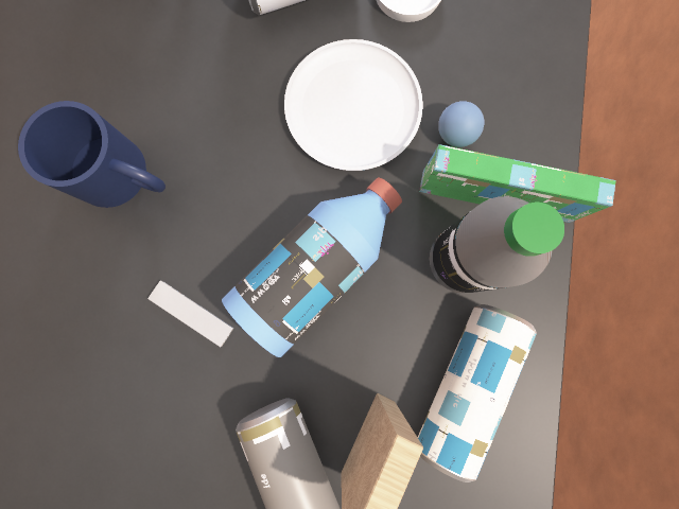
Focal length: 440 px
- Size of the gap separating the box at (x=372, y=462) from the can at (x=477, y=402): 2.5 centimetres
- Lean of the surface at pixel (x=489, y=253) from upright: 30 deg
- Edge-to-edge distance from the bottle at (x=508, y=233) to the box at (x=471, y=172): 2.3 centimetres
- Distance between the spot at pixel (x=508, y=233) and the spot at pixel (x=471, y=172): 10.4 centimetres
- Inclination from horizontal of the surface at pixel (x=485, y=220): 60 deg
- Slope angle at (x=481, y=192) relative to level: 90 deg
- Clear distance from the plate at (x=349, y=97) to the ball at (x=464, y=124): 1.7 centimetres
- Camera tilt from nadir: 7 deg
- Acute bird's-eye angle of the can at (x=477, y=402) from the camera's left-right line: 65 deg
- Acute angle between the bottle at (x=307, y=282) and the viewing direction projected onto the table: 44 deg
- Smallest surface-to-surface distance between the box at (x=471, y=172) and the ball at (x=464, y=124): 2.3 centimetres
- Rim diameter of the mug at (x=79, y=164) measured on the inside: 6.1 centimetres
